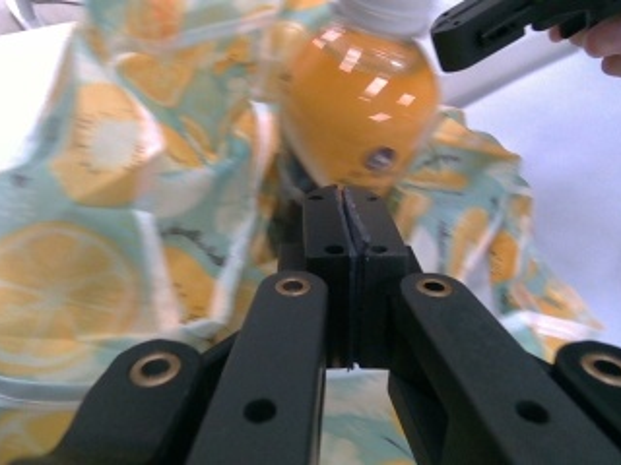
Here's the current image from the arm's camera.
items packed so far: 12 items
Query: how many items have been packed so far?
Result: 12 items
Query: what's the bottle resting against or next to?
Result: it's next to the fabric with the citrus fruit print.
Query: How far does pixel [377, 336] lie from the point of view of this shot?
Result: Approximately 8.7 cm
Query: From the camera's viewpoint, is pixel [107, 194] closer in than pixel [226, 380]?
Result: No
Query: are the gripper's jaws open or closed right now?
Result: the gripper's jaws are closed together.
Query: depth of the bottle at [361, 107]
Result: Approximately 14.0 cm
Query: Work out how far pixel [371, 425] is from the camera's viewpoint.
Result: Approximately 13.4 cm
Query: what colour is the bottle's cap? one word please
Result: white
